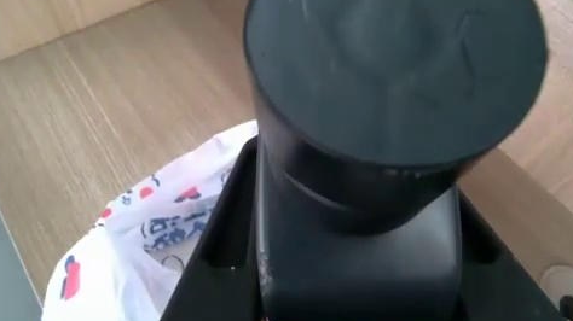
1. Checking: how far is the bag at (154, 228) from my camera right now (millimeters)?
360 millimeters
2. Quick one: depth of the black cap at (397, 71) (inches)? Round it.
2 inches
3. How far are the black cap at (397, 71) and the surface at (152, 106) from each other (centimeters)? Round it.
45 centimeters
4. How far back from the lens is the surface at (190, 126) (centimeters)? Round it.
45 centimeters
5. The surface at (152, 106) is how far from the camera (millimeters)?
464 millimeters
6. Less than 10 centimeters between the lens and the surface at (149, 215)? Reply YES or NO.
NO
